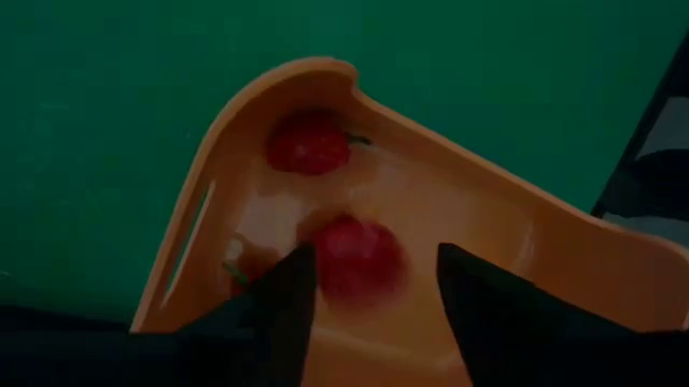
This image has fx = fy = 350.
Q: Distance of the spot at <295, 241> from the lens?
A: 18.1 centimetres
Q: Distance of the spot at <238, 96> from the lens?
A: 8.6 centimetres
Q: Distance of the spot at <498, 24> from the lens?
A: 17.9 centimetres
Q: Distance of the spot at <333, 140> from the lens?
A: 14.8 centimetres
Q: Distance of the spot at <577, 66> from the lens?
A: 19.8 centimetres
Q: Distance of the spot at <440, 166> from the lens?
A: 17.7 centimetres
